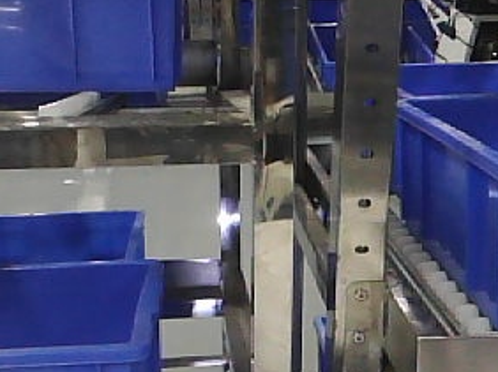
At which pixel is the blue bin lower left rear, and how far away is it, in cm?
(29, 238), 157.1 cm
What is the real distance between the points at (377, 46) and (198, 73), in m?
0.756
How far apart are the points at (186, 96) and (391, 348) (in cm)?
72.9
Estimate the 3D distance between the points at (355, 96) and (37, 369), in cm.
39.7
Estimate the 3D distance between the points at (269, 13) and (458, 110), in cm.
49.3
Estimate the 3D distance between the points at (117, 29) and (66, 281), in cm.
33.6
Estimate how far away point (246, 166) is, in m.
0.771
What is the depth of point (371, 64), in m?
0.771
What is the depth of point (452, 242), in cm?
95.3
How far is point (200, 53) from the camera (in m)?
1.460
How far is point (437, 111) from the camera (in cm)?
114.7
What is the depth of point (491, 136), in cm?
116.1
